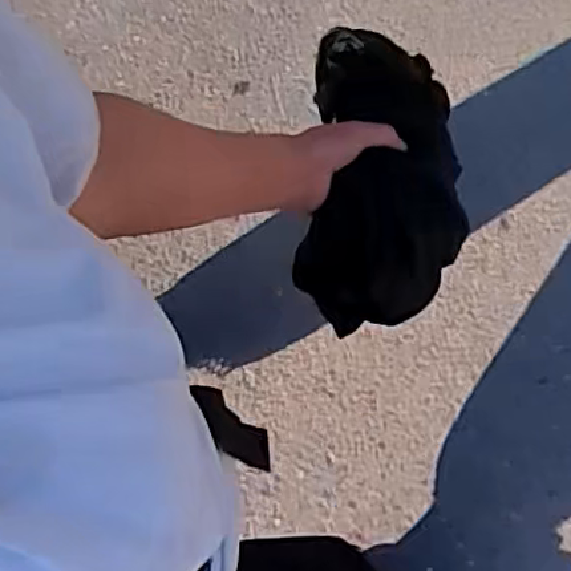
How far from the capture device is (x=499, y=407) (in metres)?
1.334

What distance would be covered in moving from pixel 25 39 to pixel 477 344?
1184mm

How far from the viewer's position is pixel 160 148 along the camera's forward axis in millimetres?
457

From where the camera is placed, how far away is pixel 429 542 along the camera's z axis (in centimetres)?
126.7

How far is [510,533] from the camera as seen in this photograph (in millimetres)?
1275

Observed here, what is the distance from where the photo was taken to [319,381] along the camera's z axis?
1.353m

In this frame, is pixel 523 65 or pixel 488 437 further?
pixel 523 65

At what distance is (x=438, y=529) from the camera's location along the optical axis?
1.273 metres

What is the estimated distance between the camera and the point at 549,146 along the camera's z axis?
1462mm

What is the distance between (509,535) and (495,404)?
19.5 cm

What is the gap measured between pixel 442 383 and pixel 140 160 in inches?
38.81

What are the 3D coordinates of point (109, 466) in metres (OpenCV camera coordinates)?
(-0.054, 0.055, 0.261)

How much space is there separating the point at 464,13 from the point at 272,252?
0.611 meters

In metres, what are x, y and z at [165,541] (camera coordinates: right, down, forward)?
(-0.040, 0.085, 0.285)

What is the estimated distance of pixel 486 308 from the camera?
4.523ft

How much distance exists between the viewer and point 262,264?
141.2 cm

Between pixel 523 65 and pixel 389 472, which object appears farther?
pixel 523 65

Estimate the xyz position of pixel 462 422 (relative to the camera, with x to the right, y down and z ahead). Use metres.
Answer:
(0.282, 0.215, 1.322)

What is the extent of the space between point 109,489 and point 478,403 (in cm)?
114.5

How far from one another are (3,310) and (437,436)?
114.8 cm
